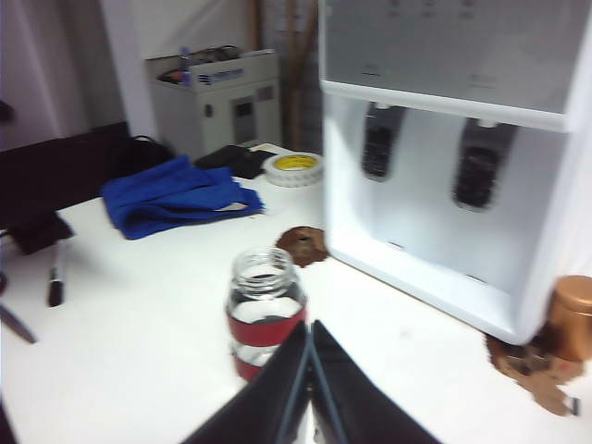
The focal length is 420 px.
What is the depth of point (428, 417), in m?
0.322
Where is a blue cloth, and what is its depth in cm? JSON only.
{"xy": [176, 199], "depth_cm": 61.0}
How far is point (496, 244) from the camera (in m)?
0.399
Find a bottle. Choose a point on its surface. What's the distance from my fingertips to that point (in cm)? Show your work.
Where the fingertips would meet: pixel (261, 385), depth ≈ 9.6 cm
Bottle: pixel (265, 309), depth ≈ 29.3 cm
Ahead = object depth - fingertip depth = 29.3 - 9.6 = 19.7 cm
Right of the fingertips ≈ -1.6 cm
Down from the fingertips ≈ 2.4 cm
Total distance = √(ahead² + right² + down²) = √(19.7² + (-1.6)² + 2.4²) = 19.9 cm
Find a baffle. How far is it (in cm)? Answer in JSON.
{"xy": [378, 141], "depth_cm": 40.0}
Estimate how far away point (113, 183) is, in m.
0.698
